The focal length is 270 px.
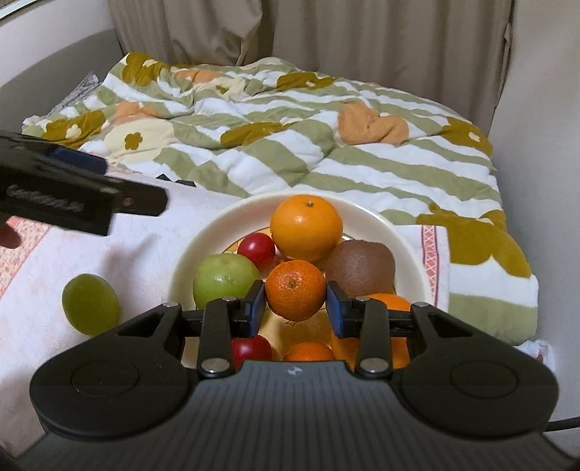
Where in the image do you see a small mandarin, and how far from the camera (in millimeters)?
(295,290), 127 millimeters

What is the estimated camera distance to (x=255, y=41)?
3.469 ft

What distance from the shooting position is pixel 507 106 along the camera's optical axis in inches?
28.36

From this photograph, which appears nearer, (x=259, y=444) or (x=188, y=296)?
(x=259, y=444)

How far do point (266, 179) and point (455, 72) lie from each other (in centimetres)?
104.8

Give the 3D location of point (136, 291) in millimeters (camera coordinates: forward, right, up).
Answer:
(215, -146, -62)

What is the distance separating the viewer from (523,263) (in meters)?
0.308

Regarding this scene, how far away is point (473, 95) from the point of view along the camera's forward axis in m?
0.937

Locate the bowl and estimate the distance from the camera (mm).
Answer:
(409, 253), 201 mm

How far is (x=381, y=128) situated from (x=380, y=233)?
0.582 metres

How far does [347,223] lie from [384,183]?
0.386m

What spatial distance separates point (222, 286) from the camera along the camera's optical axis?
0.556 ft

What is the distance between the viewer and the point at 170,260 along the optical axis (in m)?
0.239

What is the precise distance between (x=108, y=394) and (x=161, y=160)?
2.355ft

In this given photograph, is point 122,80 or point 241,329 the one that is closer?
point 241,329

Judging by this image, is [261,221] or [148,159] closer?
[261,221]

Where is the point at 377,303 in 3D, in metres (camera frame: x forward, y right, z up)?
(0.095, 0.031, -0.029)

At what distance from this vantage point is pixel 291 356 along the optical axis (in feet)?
0.504

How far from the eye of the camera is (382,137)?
2.309ft
